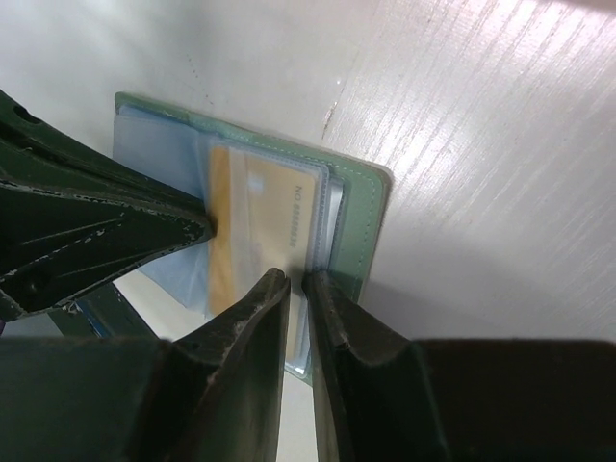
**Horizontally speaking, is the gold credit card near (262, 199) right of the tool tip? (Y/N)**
N

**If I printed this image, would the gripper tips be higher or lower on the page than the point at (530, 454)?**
higher

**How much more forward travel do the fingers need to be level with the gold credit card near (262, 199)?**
approximately 2.7 centimetres

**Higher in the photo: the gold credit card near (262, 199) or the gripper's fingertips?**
the gold credit card near (262, 199)

